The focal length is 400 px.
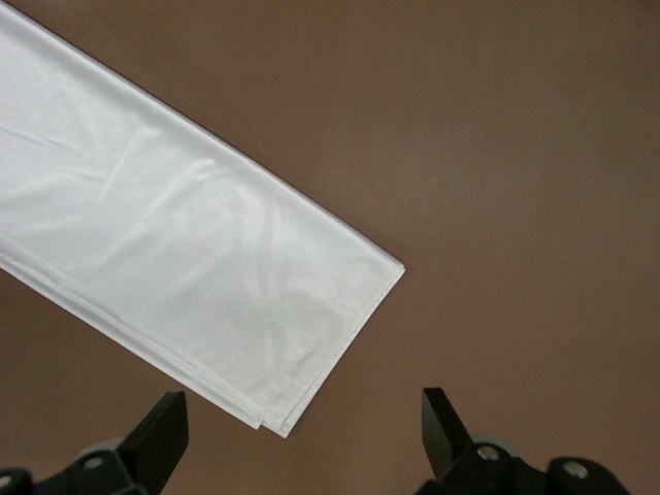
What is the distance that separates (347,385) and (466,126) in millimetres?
437

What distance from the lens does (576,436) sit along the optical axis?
627 mm

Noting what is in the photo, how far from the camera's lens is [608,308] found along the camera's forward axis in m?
0.607

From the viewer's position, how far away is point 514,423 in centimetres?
62.8

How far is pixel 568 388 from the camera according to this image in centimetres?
62.0

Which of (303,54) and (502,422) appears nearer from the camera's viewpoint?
(303,54)

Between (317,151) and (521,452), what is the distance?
22.61 inches

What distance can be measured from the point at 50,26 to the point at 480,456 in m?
0.781

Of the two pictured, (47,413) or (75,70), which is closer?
(75,70)

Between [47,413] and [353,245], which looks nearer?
[353,245]

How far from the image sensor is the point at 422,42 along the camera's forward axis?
1.912 feet

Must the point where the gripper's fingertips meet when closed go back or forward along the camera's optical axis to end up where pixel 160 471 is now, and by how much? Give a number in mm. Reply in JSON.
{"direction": "back", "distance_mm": 38}

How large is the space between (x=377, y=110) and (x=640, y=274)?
470 millimetres

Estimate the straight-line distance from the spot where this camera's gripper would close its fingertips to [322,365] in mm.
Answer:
480

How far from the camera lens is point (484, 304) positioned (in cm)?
61.3

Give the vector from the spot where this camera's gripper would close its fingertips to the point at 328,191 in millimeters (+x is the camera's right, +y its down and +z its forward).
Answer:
(5, -147, 442)

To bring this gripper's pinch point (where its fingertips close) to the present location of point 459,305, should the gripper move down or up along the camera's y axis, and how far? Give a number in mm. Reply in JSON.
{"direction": "down", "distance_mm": 27}

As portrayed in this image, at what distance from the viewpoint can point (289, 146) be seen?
60.1 cm

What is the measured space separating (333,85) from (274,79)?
8.8 cm

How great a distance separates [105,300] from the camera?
0.626 metres

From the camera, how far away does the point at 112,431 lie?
2.120 ft

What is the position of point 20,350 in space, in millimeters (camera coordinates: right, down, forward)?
(-504, 163, 638)

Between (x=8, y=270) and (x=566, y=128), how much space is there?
0.884m

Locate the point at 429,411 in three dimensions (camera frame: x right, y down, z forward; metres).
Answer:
(0.034, 0.057, 0.139)

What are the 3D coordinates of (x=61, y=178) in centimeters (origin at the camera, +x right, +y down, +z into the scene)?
(-41.9, -10.9, 61.1)
